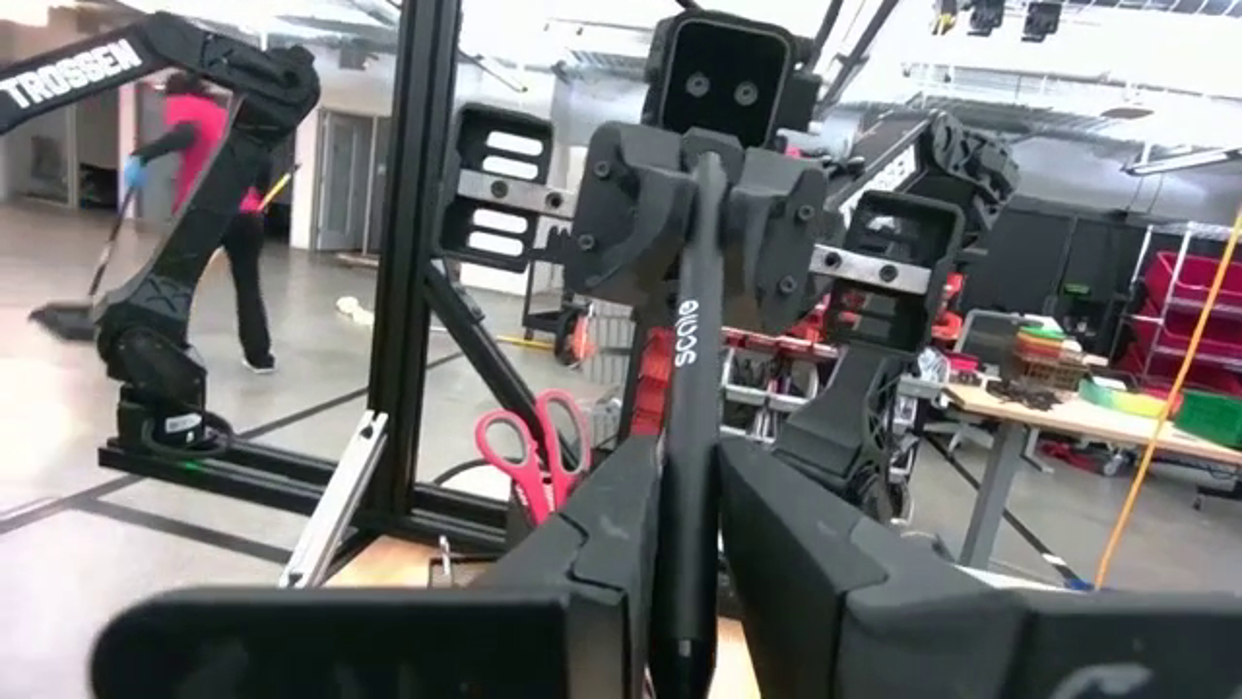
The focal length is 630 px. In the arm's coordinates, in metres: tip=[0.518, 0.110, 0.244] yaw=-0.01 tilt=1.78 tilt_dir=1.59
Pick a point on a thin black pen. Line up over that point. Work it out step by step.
Thin black pen: at (684, 331)
Going straight down, the gripper lands at: (684, 459)
Offset right in the picture ≈ -0.002 m
Offset up in the picture ≈ 0.018 m
Picture right, in the arm's axes = (cos(yaw), sin(yaw)) = (cos(-0.01), sin(-0.01)) = (1.000, -0.010)
Picture up, in the arm's axes = (-sin(yaw), cos(yaw)) = (0.010, 1.000)
Move = offset right × picture right + offset up × picture up = -0.002 × (1.000, -0.010) + 0.018 × (0.010, 1.000) = (-0.002, 0.018) m
New position = tip + move = (0.518, 0.110) + (-0.002, 0.018) = (0.516, 0.128) m
Length of the move = √((-0.002)² + 0.018²) = 0.018 m
Lined up before the move (within 0.02 m)? 0.018 < 0.02, so yes
